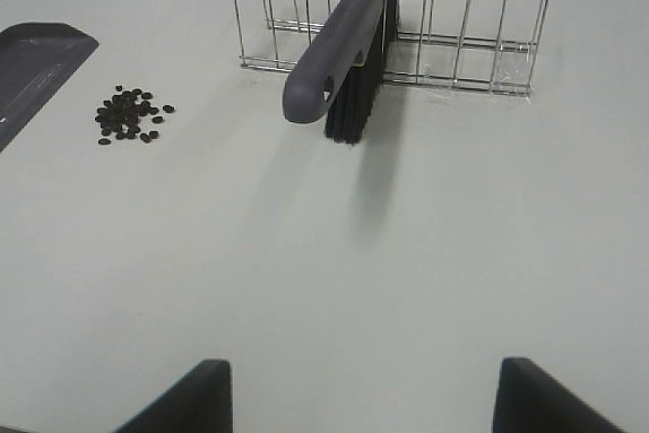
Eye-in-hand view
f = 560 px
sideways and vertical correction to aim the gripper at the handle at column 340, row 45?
Left 0.008 metres, then up 0.065 metres.
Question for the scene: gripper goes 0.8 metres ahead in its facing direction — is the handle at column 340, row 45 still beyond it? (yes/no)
No.
